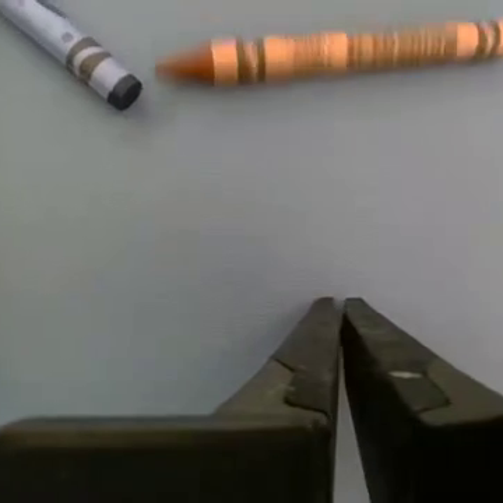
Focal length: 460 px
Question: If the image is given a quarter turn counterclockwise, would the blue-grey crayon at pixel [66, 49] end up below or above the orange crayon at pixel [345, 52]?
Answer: Below.

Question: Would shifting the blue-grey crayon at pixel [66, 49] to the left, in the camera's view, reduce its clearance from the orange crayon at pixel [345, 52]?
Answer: No.

